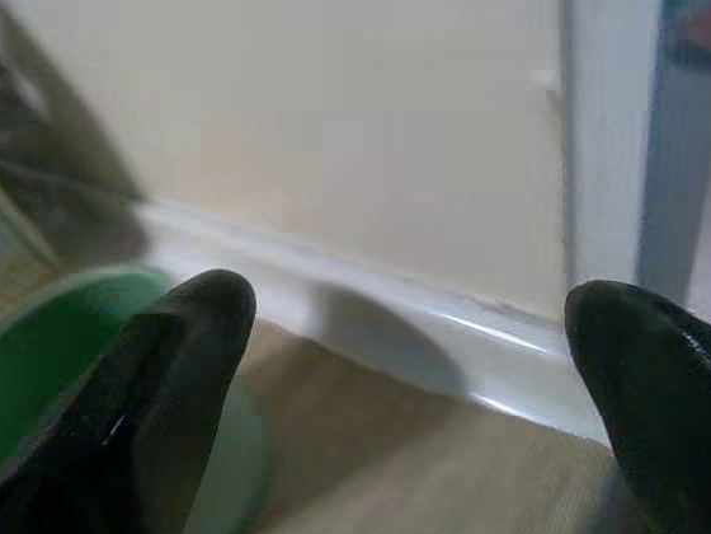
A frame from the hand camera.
Operator: What's the camera's distance to the spot at 198,465? In centimetres, please. Round it.
Robot: 8 centimeters
Operator: How far apart are the spot at 517,299 and the spot at 493,528 in real space, point to point? In centimetres, please. Round it.
Robot: 8 centimeters
Operator: What's the depth to the spot at 532,34? In centimetres, please. Round it.
Robot: 11 centimeters
Operator: Which one's nearer, the spot at 347,224 or the spot at 517,299?
Robot: the spot at 517,299
